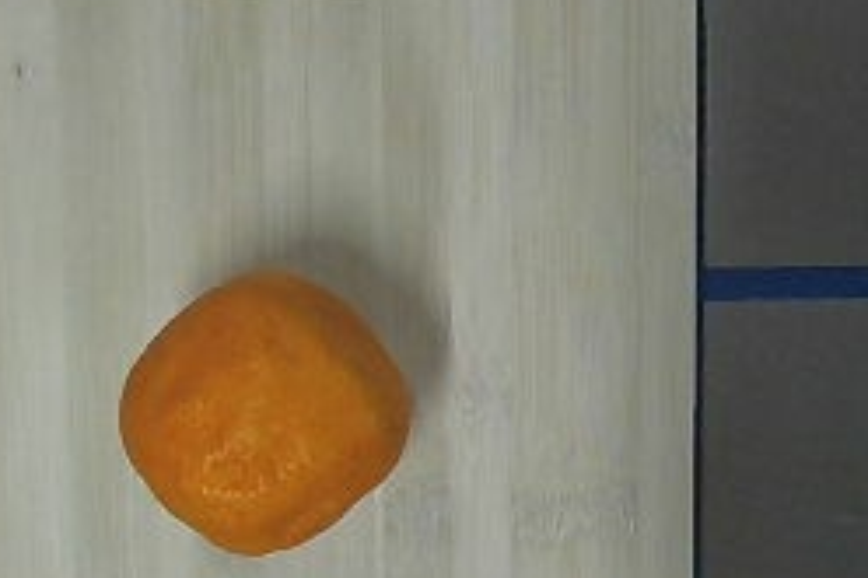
1. Would a 4 cm slot accommodate the orange near (267,404) widthwise? Return a boolean.
false
